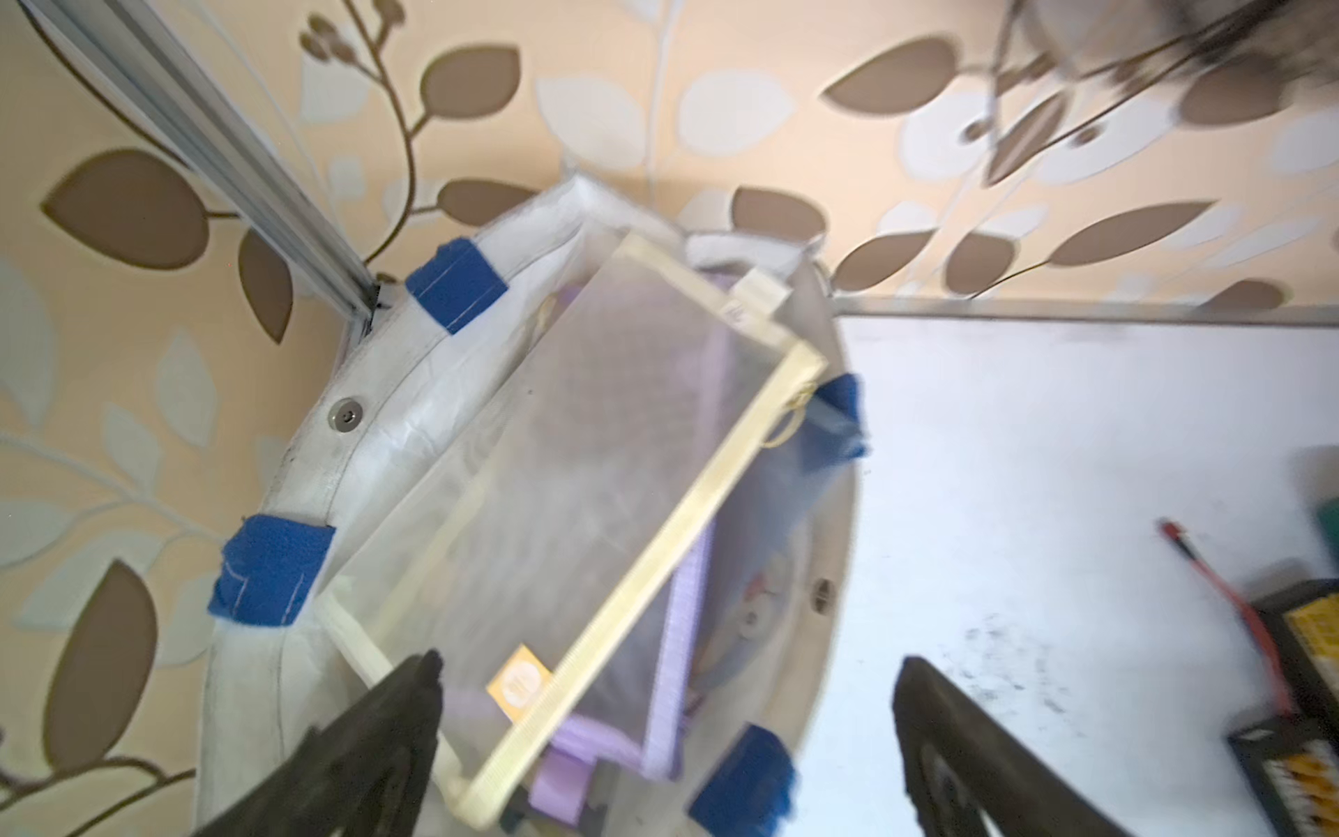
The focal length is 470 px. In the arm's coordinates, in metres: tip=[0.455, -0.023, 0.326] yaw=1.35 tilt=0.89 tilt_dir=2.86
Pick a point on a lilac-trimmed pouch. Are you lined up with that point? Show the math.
Lilac-trimmed pouch: at (678, 638)
Going straight down, the gripper lands at: (648, 661)
Error right in the picture ≈ 0.013 m
Error up in the picture ≈ 0.008 m
Picture right, in the arm's axes = (cos(yaw), sin(yaw)) = (cos(1.35), sin(1.35)) = (0.219, 0.976)
Picture up, in the arm's axes = (-sin(yaw), cos(yaw)) = (-0.976, 0.219)
Move = error right × picture right + error up × picture up = 0.013 × (0.219, 0.976) + 0.008 × (-0.976, 0.219) = (-0.005, 0.014) m
New position = tip + move = (0.455, -0.023) + (-0.005, 0.014) = (0.450, -0.009) m
Length of the move = √((-0.005)² + 0.014²) = 0.015 m
Lined up (within 0.02 m)? 0.015 < 0.02, so yes
